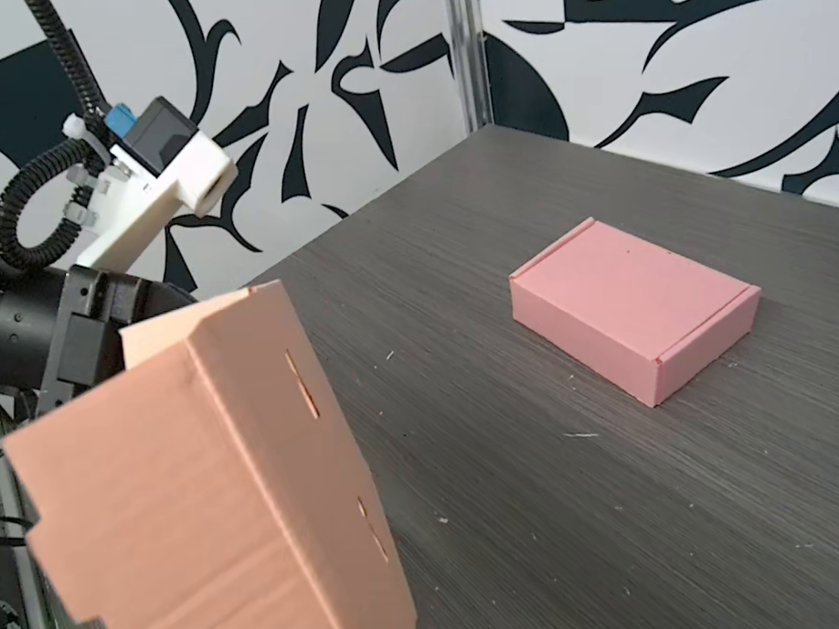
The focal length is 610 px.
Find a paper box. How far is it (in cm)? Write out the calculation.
Position in the image: (632, 306)
Endpoints: (518, 269), (720, 353)
Apparent size = √((720 − 518)² + (353 − 269)²) = 219 px
Actual size ≈ 16.6 cm
Depth = focal length × actual size ÷ apparent size = 610 × 16.6 ÷ 219 = 46.2 cm
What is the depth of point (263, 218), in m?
0.802
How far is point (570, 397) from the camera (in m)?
0.474
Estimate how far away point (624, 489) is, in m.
0.405
